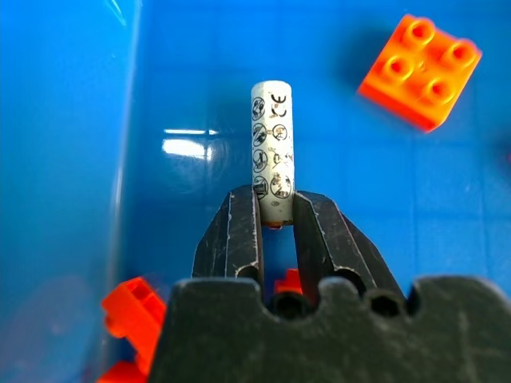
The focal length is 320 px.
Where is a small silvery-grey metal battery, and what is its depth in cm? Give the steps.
Pixel: (271, 152)
Edges: (271, 80), (274, 226)
Span in the image = sqrt((274 - 271)^2 + (226 - 80)^2) = 146 px
Physical span: about 5.2 cm
Distance from the camera = focal length * physical span / span in the image = 320 * 5.2 / 146 = 11.4 cm
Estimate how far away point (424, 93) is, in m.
0.108
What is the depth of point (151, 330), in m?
0.087
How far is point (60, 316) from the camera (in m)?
0.103
